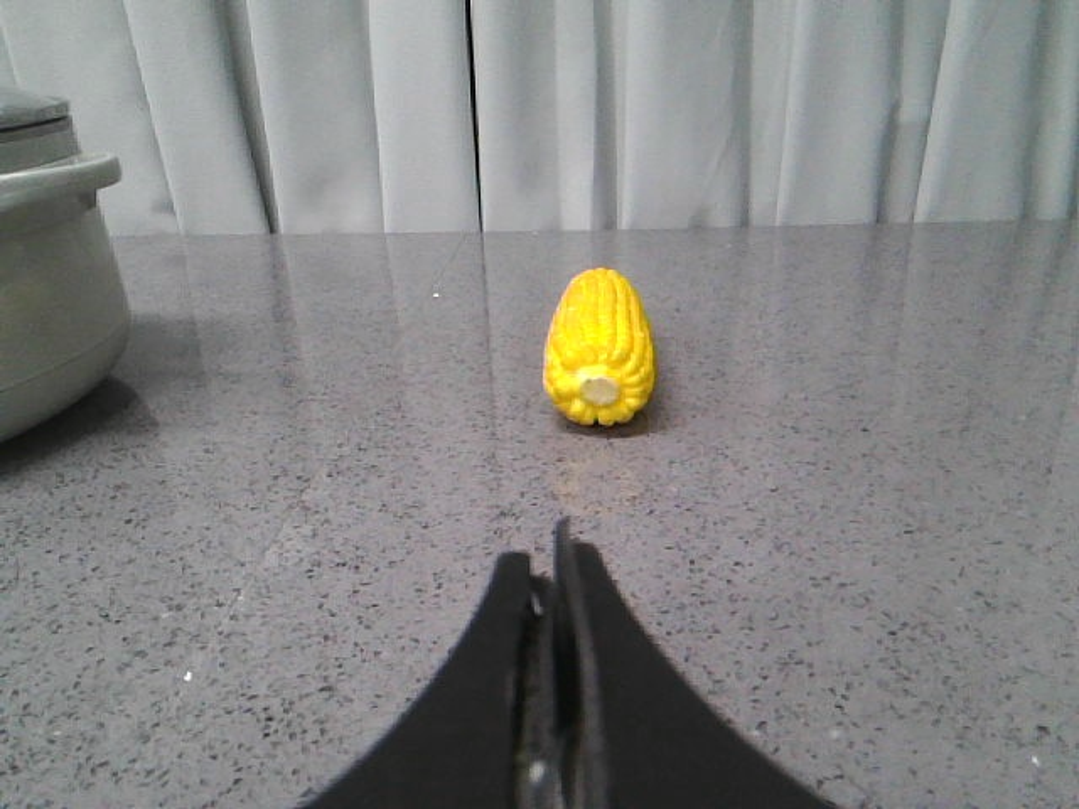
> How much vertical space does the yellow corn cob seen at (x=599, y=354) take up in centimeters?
4.4cm.
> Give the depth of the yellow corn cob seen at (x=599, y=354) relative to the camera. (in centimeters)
36.3cm.
